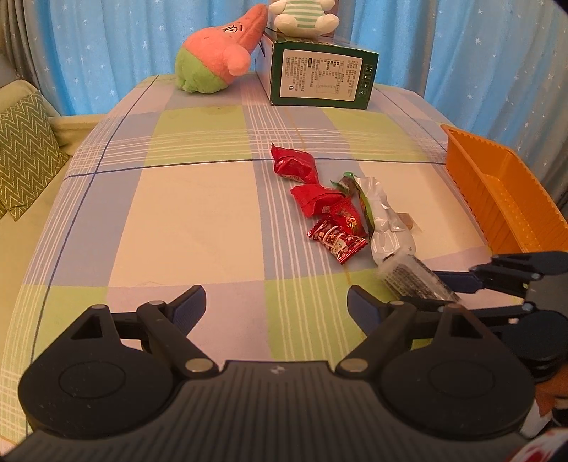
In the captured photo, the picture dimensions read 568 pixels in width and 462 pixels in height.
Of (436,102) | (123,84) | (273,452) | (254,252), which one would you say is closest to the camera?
(273,452)

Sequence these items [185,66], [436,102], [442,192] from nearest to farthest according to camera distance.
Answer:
1. [442,192]
2. [185,66]
3. [436,102]

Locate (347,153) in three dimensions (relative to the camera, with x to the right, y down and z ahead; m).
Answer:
(0.103, -0.103, 0.367)

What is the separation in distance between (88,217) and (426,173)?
47.1cm

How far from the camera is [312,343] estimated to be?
192 millimetres

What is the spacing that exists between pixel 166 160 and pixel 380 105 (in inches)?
18.31

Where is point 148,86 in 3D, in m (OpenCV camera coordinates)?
(-0.303, -0.326, 0.514)

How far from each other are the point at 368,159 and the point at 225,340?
1.014 feet

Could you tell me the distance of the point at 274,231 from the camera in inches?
10.36

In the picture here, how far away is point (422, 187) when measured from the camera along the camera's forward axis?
1.111 ft

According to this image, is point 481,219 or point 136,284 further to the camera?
point 481,219

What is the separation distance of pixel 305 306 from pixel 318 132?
28.4 centimetres

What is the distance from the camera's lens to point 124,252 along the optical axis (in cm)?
22.9

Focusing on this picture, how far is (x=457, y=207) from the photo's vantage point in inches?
12.50

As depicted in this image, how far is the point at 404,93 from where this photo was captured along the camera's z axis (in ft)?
2.071

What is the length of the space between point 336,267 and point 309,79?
0.355 meters

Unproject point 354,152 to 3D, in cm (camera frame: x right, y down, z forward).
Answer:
(11.4, -10.7, 37.2)

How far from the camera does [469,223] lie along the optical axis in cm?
30.0

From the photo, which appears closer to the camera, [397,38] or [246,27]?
[246,27]

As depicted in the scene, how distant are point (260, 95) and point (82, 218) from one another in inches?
15.54

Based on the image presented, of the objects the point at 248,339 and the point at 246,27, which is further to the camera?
the point at 246,27

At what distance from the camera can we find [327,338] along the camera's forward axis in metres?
0.195

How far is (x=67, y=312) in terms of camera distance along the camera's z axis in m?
0.177
